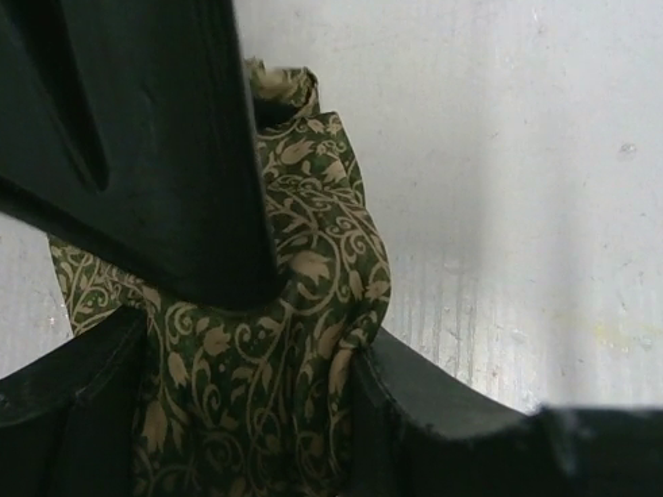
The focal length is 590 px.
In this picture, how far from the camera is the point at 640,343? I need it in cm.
16.8 cm
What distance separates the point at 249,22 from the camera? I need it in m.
0.169 m
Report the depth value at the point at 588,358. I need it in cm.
16.7 cm
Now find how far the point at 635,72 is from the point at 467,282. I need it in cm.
8.0 cm
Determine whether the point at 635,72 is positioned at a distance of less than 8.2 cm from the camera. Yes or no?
no
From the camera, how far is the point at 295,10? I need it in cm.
17.0 cm
